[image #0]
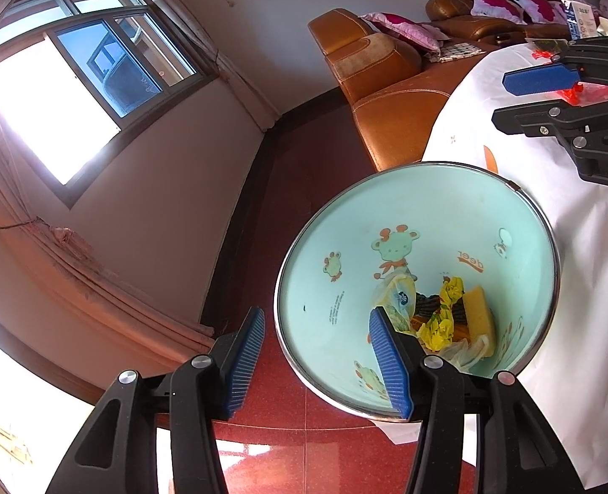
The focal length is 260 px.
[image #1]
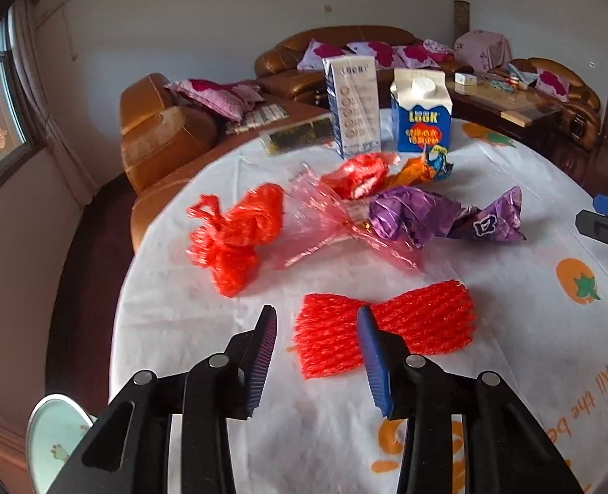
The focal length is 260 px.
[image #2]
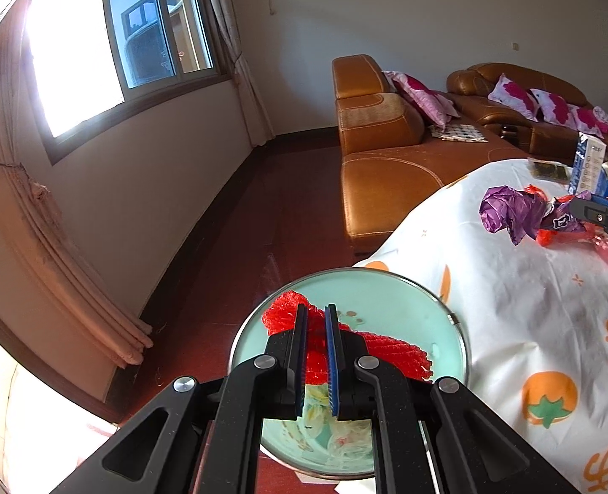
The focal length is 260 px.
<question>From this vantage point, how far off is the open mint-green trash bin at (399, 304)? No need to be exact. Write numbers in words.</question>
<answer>Two hundred eighty millimetres.</answer>
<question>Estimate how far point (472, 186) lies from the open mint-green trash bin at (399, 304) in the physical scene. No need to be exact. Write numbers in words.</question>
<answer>Two hundred forty-seven millimetres.</answer>
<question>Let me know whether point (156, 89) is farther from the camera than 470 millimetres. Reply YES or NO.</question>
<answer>YES.</answer>
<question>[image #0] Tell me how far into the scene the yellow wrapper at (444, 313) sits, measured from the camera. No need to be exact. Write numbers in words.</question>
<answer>Two hundred seventy-one millimetres.</answer>
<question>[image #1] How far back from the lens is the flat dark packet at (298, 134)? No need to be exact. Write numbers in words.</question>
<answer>Three hundred fifty-four millimetres.</answer>
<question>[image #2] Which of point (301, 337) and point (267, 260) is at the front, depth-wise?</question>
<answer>Point (301, 337).</answer>
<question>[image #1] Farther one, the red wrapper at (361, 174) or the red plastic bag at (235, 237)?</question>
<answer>The red wrapper.</answer>
